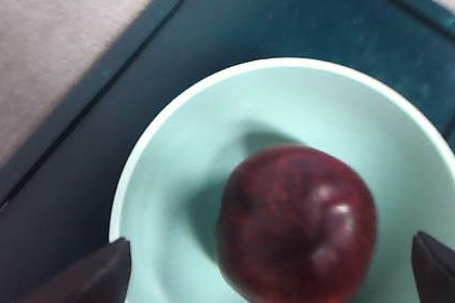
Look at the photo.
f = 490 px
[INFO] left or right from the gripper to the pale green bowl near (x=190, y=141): left
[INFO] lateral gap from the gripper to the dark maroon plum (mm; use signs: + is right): 7
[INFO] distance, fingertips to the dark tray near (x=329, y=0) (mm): 168
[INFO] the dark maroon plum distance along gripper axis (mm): 36
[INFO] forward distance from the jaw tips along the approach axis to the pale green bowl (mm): 74
